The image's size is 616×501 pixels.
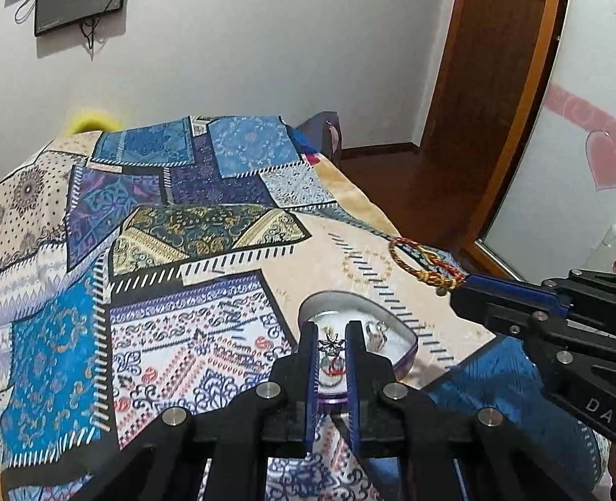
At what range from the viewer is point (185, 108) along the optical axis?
4.061 feet

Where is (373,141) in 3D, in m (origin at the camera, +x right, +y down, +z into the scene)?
(0.440, -0.752, 1.985)

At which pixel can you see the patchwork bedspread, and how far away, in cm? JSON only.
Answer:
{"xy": [133, 241], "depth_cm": 31.6}

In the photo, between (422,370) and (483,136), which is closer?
(422,370)

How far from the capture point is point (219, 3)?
3.191ft

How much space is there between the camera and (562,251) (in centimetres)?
86.3

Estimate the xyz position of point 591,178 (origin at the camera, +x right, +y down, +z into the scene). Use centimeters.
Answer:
(95.5, -25.4, 68.6)

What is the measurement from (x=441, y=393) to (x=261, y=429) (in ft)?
0.630

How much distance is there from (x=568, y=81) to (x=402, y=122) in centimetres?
140.8

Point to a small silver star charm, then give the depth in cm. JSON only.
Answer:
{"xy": [331, 344], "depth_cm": 23.6}

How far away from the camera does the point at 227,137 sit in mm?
699

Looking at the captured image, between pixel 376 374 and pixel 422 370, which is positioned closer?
pixel 376 374

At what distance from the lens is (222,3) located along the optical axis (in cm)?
97.4

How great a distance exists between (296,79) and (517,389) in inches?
63.07

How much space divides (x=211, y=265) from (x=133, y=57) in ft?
3.999

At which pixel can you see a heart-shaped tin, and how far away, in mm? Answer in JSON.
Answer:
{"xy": [402, 331], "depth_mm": 229}

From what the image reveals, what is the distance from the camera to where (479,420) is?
0.201 ft

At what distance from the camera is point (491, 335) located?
0.246 meters

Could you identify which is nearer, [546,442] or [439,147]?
[546,442]

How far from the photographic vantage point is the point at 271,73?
1332 millimetres
